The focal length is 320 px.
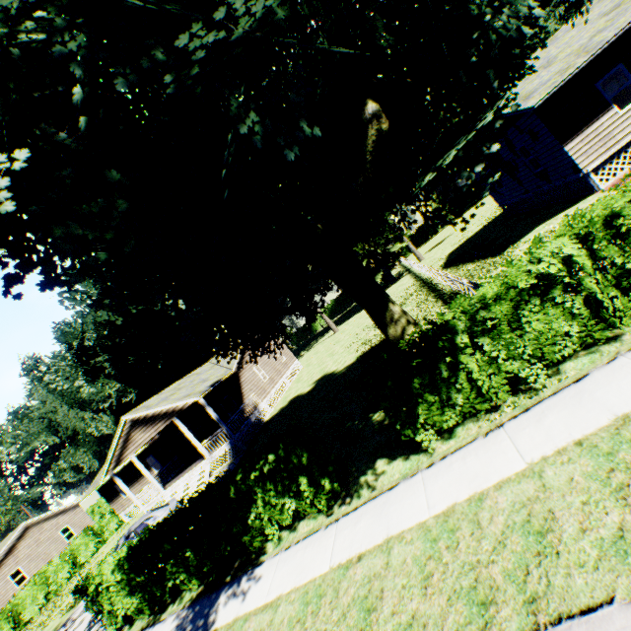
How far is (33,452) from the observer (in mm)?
72750

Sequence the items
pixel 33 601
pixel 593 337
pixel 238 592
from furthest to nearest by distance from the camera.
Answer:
pixel 33 601 → pixel 238 592 → pixel 593 337

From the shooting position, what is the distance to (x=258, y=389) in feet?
83.0

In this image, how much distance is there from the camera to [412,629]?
13.0 ft

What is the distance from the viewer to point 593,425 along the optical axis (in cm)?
454

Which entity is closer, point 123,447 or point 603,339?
point 603,339

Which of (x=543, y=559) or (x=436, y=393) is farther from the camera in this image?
(x=436, y=393)

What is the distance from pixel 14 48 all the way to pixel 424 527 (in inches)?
327

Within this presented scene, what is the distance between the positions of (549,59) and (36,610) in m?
46.5

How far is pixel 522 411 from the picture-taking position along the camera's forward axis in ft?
18.9

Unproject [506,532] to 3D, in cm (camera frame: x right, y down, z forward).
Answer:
(250, 285, 414)

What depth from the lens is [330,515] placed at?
24.6 ft

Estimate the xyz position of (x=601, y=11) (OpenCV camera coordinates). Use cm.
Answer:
(1244, -1321, 1370)

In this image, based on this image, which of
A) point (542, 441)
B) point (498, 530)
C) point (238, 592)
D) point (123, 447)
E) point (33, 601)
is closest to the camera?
point (498, 530)

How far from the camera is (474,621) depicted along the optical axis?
11.7ft

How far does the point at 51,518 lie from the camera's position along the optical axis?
35344 mm

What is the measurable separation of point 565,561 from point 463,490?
1.80 metres

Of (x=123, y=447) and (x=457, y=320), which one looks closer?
(x=457, y=320)

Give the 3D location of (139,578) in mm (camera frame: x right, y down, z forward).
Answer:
(-5321, 7944, 9539)

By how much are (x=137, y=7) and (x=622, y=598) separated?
23.1 feet

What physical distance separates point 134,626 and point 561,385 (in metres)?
14.0

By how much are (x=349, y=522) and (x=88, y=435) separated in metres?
80.4

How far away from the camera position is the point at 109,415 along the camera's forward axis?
43.6m
